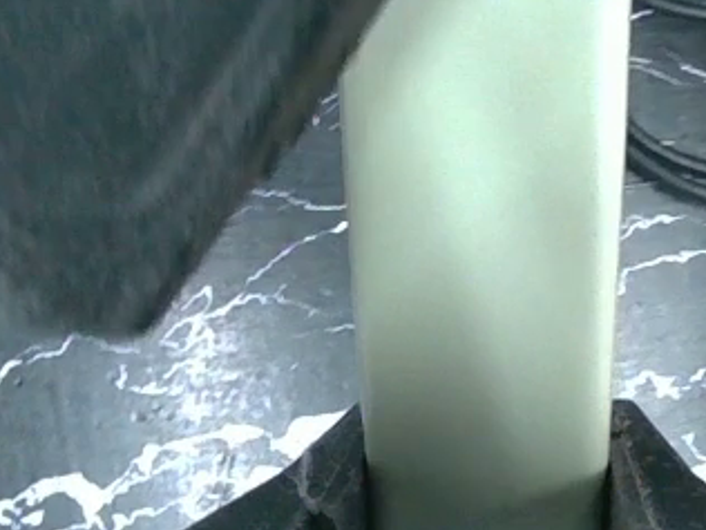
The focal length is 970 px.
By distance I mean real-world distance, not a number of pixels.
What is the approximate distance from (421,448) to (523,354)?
17 mm

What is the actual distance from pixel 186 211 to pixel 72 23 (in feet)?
0.043

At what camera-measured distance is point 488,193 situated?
0.311 feet

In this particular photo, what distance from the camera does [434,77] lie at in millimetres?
91

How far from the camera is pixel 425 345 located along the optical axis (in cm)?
10.3

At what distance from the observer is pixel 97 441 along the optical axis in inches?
12.03

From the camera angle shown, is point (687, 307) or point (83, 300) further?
point (687, 307)

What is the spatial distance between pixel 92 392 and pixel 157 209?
252mm

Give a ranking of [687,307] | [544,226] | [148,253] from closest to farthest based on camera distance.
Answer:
[148,253] < [544,226] < [687,307]

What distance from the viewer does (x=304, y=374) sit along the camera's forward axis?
0.983 feet

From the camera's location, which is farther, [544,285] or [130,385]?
[130,385]

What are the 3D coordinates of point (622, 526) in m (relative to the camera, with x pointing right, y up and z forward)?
(0.029, -0.028, 0.099)

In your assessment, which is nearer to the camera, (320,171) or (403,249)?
(403,249)

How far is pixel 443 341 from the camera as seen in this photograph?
10.3cm

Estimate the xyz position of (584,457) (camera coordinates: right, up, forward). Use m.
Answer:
(0.026, -0.022, 0.107)

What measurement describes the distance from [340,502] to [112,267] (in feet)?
0.145

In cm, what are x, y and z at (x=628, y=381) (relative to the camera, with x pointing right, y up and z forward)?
(8.4, -3.6, 28.8)

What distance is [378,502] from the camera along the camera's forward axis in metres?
0.118

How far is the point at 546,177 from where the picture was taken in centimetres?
9.3

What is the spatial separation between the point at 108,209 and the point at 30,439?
25.9 cm

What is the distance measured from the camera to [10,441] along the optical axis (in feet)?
1.013

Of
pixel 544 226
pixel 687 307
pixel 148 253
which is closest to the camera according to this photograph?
pixel 148 253

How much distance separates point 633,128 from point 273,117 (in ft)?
0.801
